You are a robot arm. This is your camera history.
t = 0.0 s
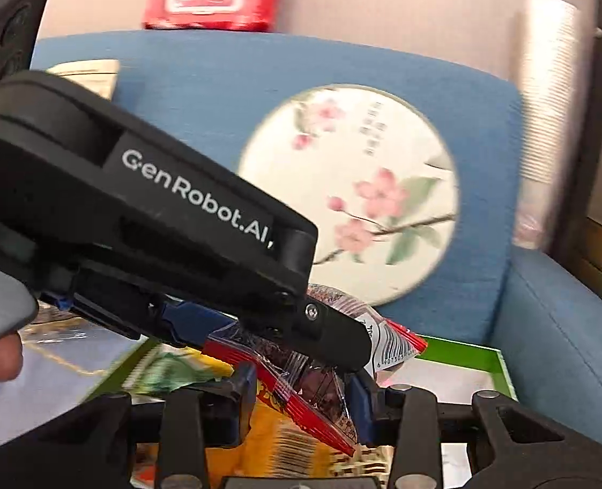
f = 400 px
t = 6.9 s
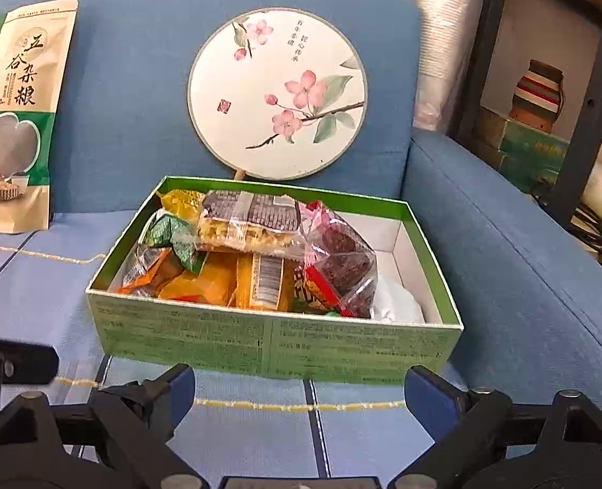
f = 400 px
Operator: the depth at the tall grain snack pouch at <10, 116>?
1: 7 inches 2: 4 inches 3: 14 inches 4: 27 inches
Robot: 3: 14 inches
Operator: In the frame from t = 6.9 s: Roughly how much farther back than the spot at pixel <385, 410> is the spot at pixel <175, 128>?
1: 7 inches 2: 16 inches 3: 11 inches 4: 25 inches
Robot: 1: 7 inches
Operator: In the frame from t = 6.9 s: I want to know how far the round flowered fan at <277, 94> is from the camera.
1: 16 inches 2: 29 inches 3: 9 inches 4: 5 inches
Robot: 1: 16 inches
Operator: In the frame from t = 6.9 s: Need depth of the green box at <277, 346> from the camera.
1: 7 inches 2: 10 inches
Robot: 2: 10 inches
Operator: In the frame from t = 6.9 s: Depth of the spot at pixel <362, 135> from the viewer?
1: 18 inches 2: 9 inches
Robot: 1: 18 inches
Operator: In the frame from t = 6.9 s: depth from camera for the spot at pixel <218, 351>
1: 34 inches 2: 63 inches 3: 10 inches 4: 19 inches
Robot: 3: 10 inches
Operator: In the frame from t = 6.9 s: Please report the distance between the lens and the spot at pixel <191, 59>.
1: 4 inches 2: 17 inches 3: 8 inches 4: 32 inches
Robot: 2: 17 inches
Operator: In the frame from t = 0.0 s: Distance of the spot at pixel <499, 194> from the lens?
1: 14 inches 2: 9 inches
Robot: 1: 14 inches
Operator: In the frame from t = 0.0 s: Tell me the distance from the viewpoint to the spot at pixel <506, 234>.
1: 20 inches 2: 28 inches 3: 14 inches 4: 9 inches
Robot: 3: 14 inches
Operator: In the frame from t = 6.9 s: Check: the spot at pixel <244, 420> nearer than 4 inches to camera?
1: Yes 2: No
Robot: 2: No
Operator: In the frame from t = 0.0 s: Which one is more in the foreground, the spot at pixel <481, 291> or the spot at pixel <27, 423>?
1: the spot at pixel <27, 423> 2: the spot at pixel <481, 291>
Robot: 1: the spot at pixel <27, 423>
